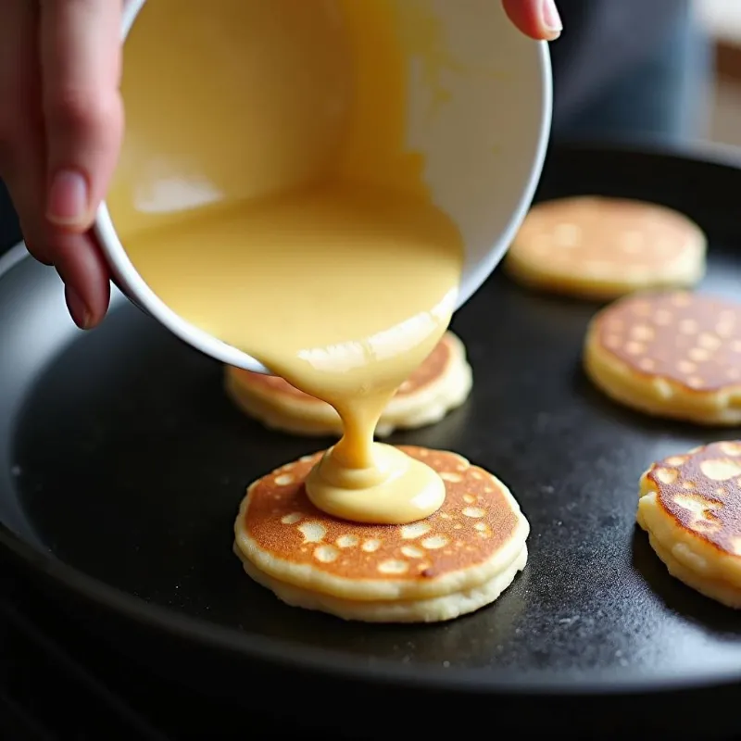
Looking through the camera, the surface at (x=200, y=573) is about 441 mm away.
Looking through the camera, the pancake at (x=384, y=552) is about 425 mm away.
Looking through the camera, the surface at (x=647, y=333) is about 545 mm away.
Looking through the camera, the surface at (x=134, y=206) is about 453 mm away.
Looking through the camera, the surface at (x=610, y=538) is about 454 mm away.
